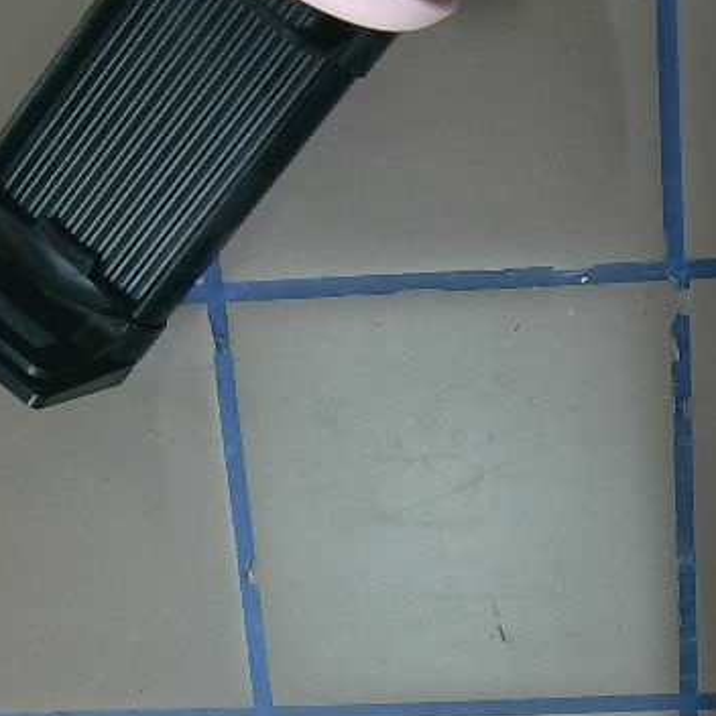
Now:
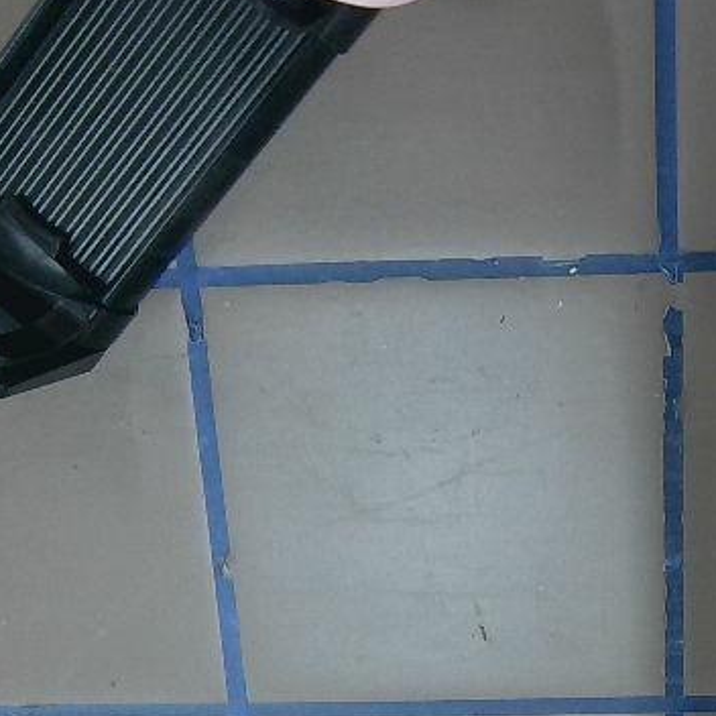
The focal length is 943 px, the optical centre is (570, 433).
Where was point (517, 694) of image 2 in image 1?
[535, 694]
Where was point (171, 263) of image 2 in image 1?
[198, 279]
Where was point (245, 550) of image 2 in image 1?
[269, 556]
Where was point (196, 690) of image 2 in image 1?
[223, 695]
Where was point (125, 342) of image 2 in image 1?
[153, 356]
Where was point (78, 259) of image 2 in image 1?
[109, 277]
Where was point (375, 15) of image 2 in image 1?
[392, 39]
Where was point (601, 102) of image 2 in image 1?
[607, 118]
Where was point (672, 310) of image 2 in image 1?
[679, 315]
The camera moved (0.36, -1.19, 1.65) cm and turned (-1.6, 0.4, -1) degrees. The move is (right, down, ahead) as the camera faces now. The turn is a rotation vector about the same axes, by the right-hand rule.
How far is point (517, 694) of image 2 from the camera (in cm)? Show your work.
Same point in image 1: (535, 694)
Lens distortion: small
With the camera's turn undone = (535, 694) rotated by (1.6, -0.4, 1) degrees = (524, 665)
Parallax in y = 665 - 694 = -29 px
Pixels from centre = 665 - 433 = 232 px
Depth = (focal length × move down - pixels from centre × move ahead) / parallax = (943 × (-1.19) - 232 × 1.65) / (-29) = (-1122.17 - 382.8) / (-29) = -1504.97 / (-29) = 51.9 cm
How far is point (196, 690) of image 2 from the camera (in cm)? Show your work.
Same point in image 1: (223, 695)
Lens distortion: small
With the camera's turn undone = (223, 695) rotated by (1.6, -0.4, 1) degrees = (214, 661)
Parallax in y = 661 - 690 = -29 px
Pixels from centre = 661 - 433 = 228 px
Depth = (focal length × move down - pixels from centre × move ahead) / parallax = (943 × (-1.19) - 228 × 1.65) / (-29) = (-1122.17 - 376.2) / (-29) = -1498.37 / (-29) = 51.7 cm
